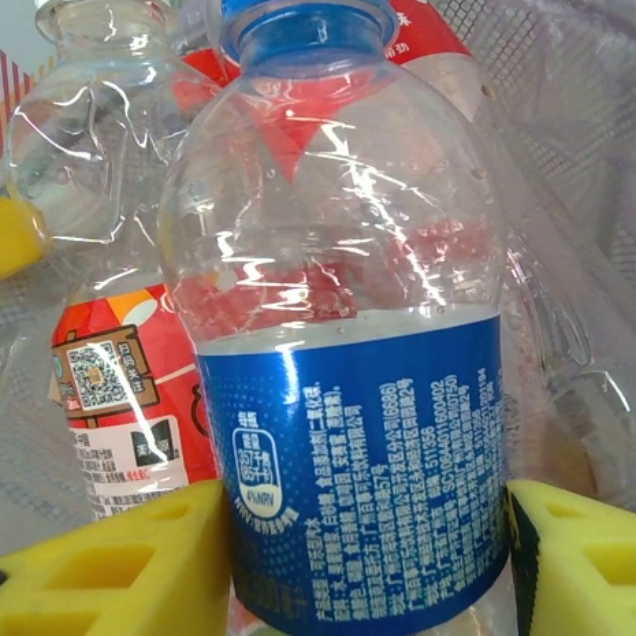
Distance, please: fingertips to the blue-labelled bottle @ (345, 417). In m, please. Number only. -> 0.03
